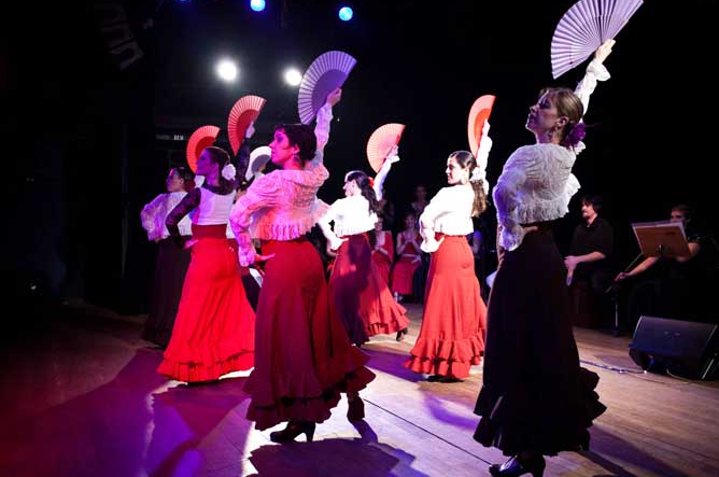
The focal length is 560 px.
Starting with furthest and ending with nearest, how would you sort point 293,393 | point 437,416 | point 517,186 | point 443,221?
point 443,221
point 437,416
point 293,393
point 517,186

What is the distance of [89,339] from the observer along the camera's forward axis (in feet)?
20.6

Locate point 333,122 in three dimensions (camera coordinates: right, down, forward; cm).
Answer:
(-46, -204, 973)

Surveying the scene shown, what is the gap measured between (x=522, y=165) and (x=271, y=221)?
1.34 m

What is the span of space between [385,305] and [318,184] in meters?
2.84

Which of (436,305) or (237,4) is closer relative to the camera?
(436,305)

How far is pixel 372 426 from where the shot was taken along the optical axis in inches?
128

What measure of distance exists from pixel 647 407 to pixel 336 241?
7.67ft

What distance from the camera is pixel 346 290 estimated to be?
18.3ft

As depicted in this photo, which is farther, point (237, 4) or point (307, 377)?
point (237, 4)

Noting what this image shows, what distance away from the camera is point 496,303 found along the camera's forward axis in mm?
2433

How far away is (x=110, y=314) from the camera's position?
27.4 ft

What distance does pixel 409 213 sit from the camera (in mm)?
9444

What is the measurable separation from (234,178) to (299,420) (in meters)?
2.13

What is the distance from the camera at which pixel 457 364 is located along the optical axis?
4.11 metres

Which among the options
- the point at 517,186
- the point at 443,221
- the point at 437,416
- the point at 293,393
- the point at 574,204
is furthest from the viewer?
the point at 574,204

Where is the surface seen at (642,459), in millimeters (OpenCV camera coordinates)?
(1402, 1096, 2763)

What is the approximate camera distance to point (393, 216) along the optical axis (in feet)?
32.0

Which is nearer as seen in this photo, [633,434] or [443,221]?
[633,434]

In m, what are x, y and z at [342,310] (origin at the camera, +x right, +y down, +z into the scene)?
(-0.17, 0.72, 5.54)

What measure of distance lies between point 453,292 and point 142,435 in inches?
90.9

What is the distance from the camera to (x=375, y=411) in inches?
139

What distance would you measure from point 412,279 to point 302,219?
694 centimetres
